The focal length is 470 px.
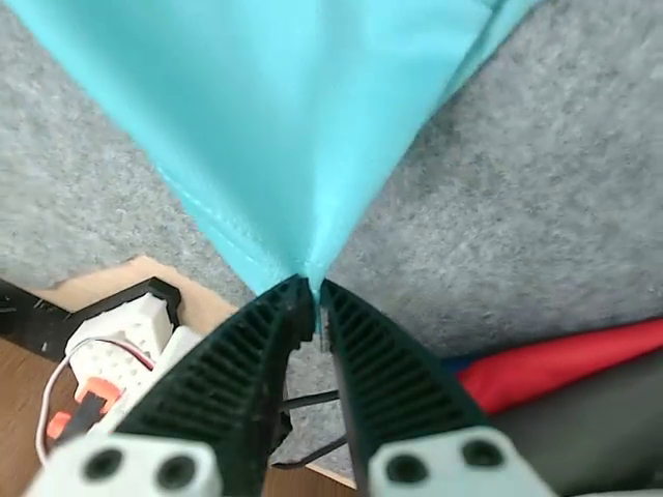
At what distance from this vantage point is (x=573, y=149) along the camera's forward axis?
0.159 metres

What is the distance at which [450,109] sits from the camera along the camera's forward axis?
0.516ft

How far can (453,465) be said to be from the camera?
0.240 ft

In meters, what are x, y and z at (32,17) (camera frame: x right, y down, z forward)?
(-0.098, -0.075, 0.157)

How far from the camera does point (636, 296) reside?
187 mm

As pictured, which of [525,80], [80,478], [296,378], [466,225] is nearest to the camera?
[80,478]

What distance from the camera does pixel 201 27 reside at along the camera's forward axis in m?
0.154

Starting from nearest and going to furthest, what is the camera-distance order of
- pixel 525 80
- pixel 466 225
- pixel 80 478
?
1. pixel 80 478
2. pixel 525 80
3. pixel 466 225

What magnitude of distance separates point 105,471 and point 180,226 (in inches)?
5.31

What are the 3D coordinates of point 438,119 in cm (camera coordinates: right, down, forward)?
(3.8, -4.2, 16.0)

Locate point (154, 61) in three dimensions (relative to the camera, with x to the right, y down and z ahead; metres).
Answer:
(-0.059, -0.062, 0.161)

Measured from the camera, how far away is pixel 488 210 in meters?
0.176

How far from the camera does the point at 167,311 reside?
0.221 m

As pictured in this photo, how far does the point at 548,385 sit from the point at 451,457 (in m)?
0.131

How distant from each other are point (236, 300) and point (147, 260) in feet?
0.144

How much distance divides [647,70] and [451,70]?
5.9 cm

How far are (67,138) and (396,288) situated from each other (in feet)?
0.477

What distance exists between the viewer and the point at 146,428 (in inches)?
3.31

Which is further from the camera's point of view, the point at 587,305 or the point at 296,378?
the point at 296,378

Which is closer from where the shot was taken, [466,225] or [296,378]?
[466,225]

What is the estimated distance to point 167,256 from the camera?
210 millimetres

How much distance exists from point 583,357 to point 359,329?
119 mm

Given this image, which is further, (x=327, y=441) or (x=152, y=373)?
(x=327, y=441)
